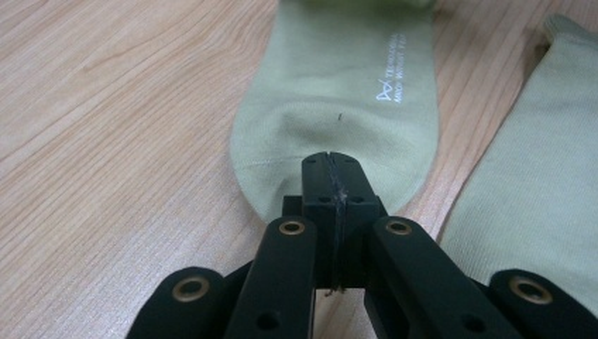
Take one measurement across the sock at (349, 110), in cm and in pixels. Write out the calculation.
Real size ~ 8.3 cm
Edges: (239, 110), (436, 110)
Size in the image = 436 - 239 = 197 px
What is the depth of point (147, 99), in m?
0.14
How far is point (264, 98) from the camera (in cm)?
11.9
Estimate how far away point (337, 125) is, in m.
0.11
